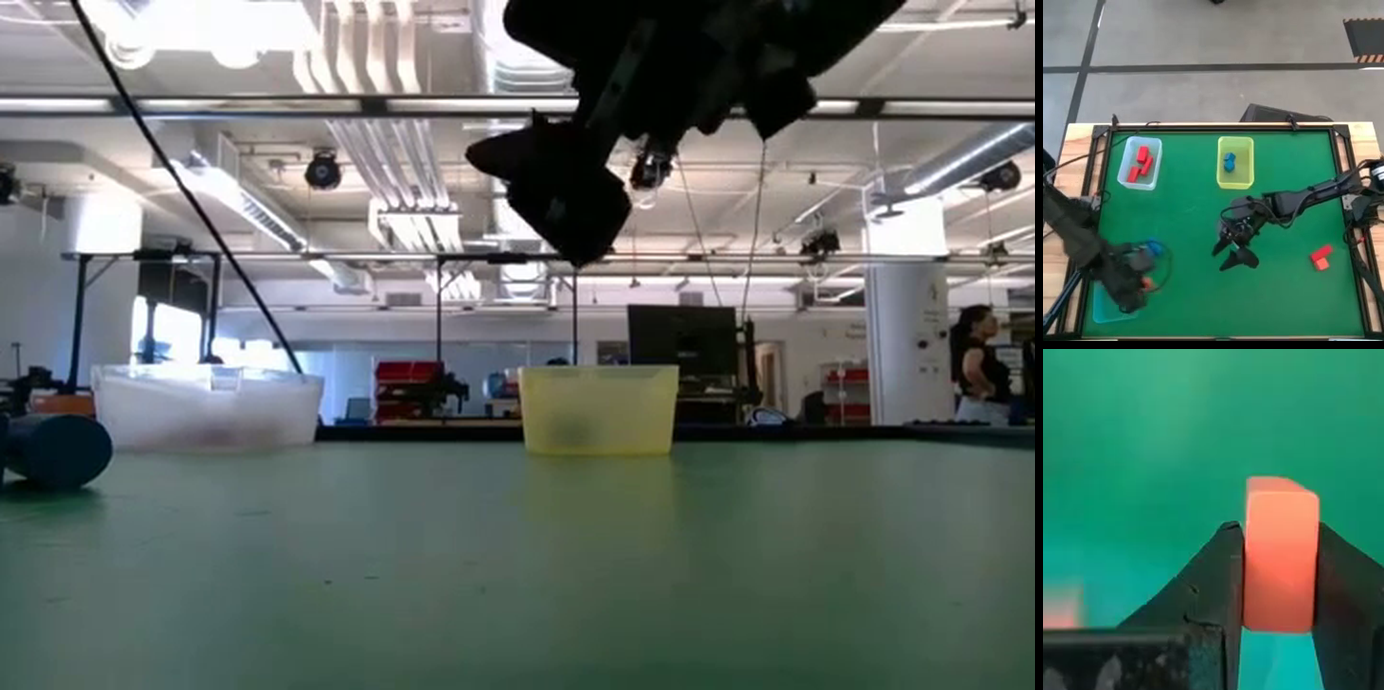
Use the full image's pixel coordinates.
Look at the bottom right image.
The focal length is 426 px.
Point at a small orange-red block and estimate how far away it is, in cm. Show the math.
Location: (1279, 548)
Endpoints: (1243, 554), (1317, 555)
Size in the image = sqrt((1317 - 1243)^2 + (555 - 554)^2) = 74 px
Actual size ≈ 1.5 cm
Distance from the camera = focal length * actual size / size in the image = 426 * 1.5 / 74 = 8.6 cm
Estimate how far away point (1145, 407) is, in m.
0.225
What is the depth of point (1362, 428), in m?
0.263
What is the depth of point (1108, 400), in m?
0.219
